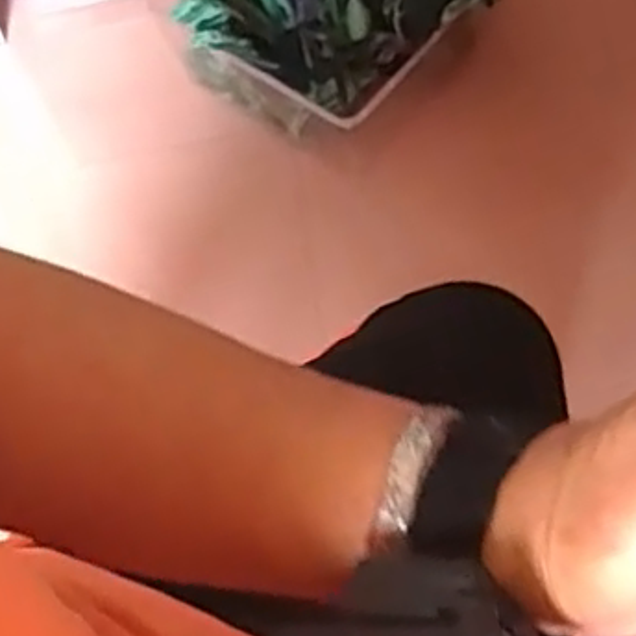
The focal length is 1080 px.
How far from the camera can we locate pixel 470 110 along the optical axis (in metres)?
1.341

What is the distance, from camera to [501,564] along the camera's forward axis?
0.246 m

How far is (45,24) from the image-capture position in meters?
1.437

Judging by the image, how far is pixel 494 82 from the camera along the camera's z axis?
135.2cm

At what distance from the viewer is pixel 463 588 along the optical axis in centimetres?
23.8

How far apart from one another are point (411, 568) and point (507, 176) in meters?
1.131

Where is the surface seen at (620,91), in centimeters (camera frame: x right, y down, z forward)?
(38.1, -28.4, 134.8)

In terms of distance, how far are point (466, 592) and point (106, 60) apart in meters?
1.275

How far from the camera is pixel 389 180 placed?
1346 mm

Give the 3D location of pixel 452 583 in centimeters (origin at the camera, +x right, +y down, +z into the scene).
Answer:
(3.0, 6.0, 24.0)

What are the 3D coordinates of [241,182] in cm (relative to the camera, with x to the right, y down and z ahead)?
(-9.4, -17.0, 137.2)

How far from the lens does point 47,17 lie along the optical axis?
4.702ft

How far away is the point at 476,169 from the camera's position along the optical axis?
1338 millimetres

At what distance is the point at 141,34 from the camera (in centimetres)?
140.6
